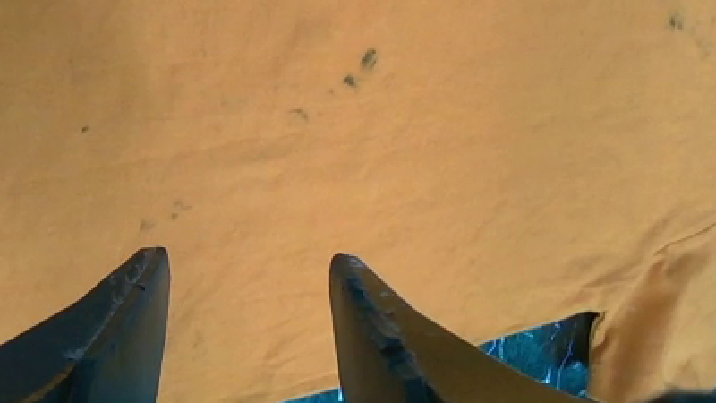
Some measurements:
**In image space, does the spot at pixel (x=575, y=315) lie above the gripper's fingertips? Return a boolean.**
False.

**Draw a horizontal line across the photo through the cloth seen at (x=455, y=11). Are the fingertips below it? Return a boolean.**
True.

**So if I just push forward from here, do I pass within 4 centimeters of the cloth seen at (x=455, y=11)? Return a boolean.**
false

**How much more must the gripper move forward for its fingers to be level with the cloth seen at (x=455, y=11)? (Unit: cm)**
Looks like 12.4 centimeters.

